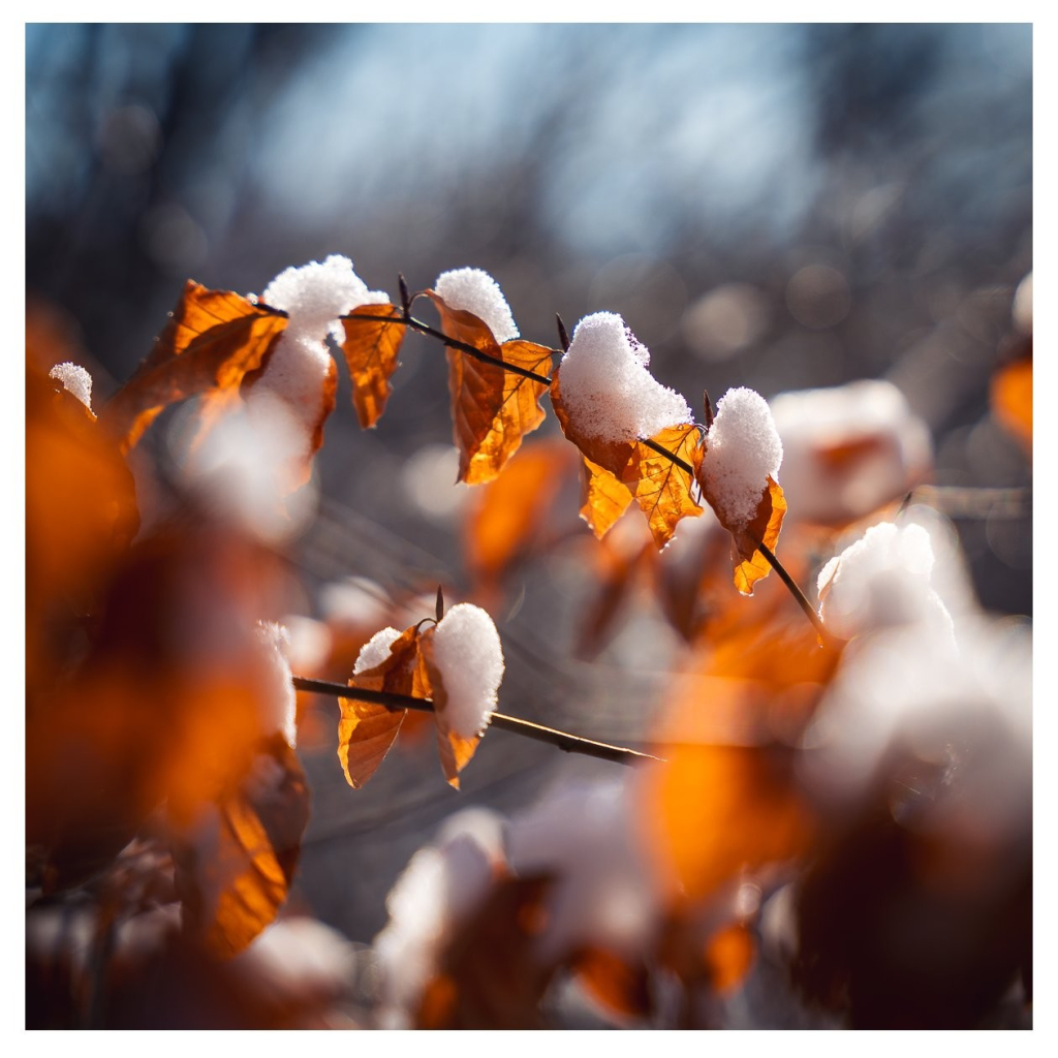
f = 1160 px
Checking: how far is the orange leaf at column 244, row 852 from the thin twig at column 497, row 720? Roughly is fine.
85 mm
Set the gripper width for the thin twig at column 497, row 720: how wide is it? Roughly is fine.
3 mm
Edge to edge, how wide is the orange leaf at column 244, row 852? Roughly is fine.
34 mm
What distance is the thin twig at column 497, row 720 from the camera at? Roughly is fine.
366 mm
